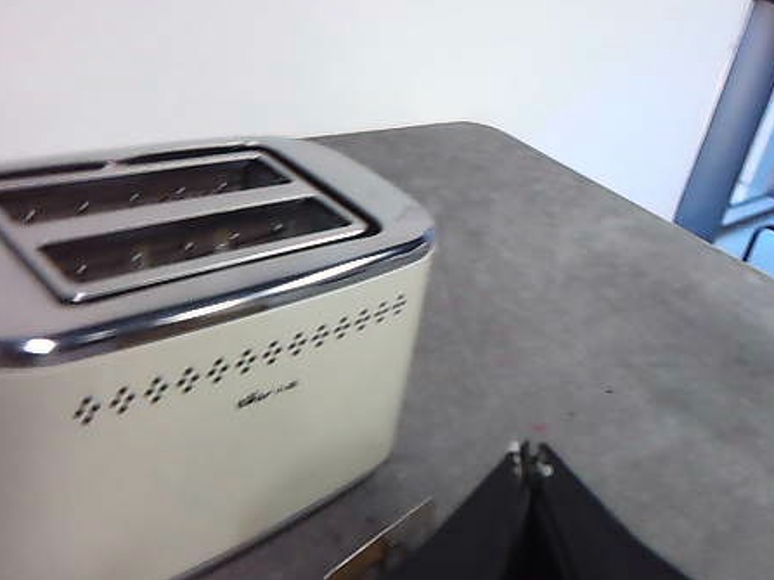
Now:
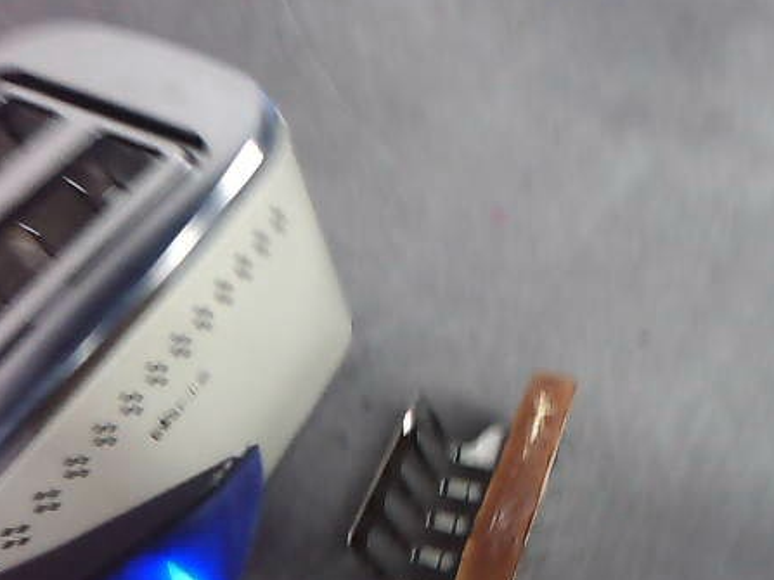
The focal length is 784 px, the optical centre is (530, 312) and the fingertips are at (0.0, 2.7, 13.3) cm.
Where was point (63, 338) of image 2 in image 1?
[220, 291]
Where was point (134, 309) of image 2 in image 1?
[286, 291]
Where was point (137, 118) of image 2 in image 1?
[341, 199]
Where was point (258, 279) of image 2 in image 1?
[363, 336]
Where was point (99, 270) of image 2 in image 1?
[263, 267]
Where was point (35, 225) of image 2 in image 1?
[237, 234]
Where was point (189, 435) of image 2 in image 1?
[257, 423]
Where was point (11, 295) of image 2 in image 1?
[196, 256]
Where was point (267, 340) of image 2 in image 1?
[340, 394]
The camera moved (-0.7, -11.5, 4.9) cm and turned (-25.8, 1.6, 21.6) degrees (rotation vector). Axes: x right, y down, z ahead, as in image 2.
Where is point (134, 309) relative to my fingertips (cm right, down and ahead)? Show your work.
In image 1: (286, 291)
Lens distortion: small
With the camera's turn undone = (286, 291) rotated by (25.8, -1.6, -21.6) degrees = (178, 27)
Disparity in y = 27 − 309 = -282 px
Pixels from centre = 27 − 312 = -285 px
Depth = (focal length × move down − pixels from centre × move ahead) / disparity = (784 × (-11.5) − (-285) × 4.9) / (-282) = (-9016 − (-1396.5)) / (-282) = -7619.5 / (-282) = 27.0 cm
Right of the camera = (x − centre x) × depth / focal length = (134 − 530) × 27.0 / 784 = -13.6 cm
Down from the camera = (y − centre y) × depth / focal length = (309 − 312) × 27.0 / 784 = -0.1 cm
Offset = (right, down, depth) − fingertips = (-13.6, -0.1, 27.0) − (0.0, 2.7, 13.3) = (-13.6, -2.8, 13.7) cm
Would closing now pinch that exact spot? no
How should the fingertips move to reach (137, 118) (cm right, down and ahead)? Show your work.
In image 1: (341, 199)
Lens distortion: small
With the camera's turn undone = (341, 199) rotated by (25.8, -1.6, -21.6) degrees = (177, -104)
Disparity in y = -104 − 118 = -222 px
Pixels from centre = -104 − 312 = -416 px
Depth = (focal length × move down − pixels from centre × move ahead) / disparity = (784 × (-11.5) − (-416) × 4.9) / (-222) = (-9016 − (-2038.4)) / (-222) = -6977.6 / (-222) = 31.4 cm
Right of the camera ≈ -15.6 cm
Down from the camera ≈ -7.7 cm
Offset = (right, down, depth) − fingertips = (-15.6, -7.7, 31.4) − (0.0, 2.7, 13.3) = (-15.6, -10.4, 18.1) cm
Would closing now pinch that exact spot? no
